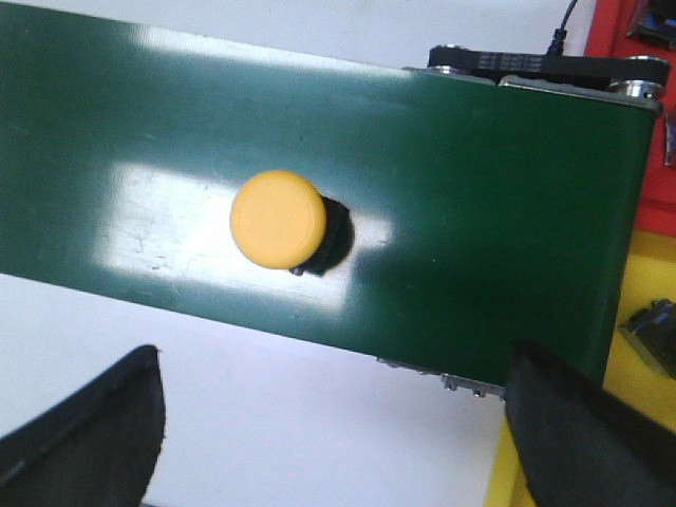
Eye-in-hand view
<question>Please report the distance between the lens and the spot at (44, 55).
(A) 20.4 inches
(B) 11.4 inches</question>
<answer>(B)</answer>
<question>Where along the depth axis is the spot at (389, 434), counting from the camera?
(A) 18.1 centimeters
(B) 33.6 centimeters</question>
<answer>(B)</answer>
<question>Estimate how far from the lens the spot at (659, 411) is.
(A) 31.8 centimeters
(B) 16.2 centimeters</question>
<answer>(A)</answer>
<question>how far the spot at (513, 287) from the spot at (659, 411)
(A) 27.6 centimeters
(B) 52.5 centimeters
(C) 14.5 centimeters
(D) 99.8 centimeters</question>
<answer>(C)</answer>
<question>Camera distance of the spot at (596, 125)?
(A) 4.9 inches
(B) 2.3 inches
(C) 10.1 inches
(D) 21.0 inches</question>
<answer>(C)</answer>
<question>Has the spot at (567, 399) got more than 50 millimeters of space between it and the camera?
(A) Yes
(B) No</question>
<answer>(A)</answer>
